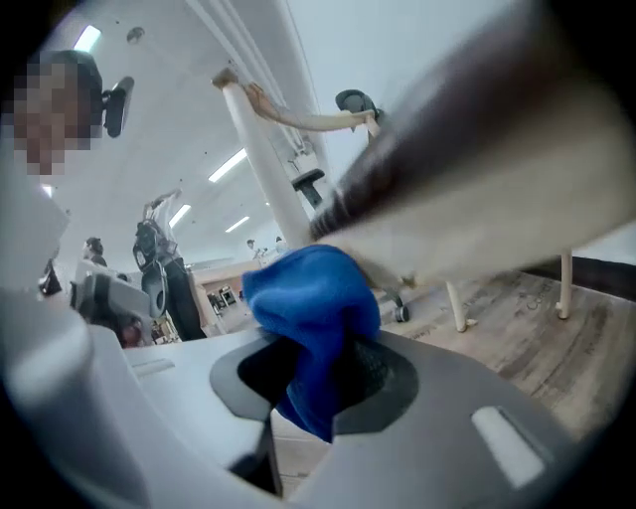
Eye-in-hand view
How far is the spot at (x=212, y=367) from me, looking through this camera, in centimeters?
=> Around 4.4 centimeters.
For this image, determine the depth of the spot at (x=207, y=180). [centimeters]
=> It's roughly 336.1 centimeters from the lens.
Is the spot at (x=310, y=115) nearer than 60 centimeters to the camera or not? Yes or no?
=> Yes
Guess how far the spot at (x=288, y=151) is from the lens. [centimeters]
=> I'd say 375.2 centimeters.
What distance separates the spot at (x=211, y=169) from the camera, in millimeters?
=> 3135 millimeters from the camera.
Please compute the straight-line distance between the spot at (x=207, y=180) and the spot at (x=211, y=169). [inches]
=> Looks like 15.6 inches.
